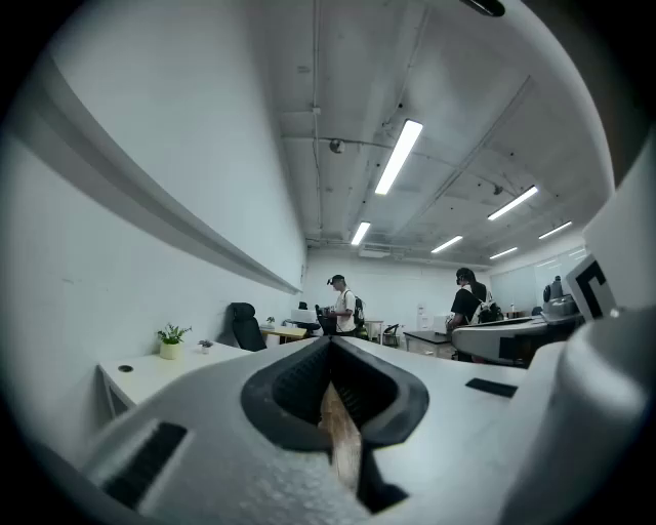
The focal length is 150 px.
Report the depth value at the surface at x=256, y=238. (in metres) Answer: Around 1.433 m.
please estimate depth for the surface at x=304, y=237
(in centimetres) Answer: Around 487.1 cm.
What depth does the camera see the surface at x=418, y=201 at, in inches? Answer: Around 125.9 in.
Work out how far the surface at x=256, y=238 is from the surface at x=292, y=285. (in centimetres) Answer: Around 207.1 cm.
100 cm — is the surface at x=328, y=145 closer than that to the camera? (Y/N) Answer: N.
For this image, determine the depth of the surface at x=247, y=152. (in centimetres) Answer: Around 102.4 cm.
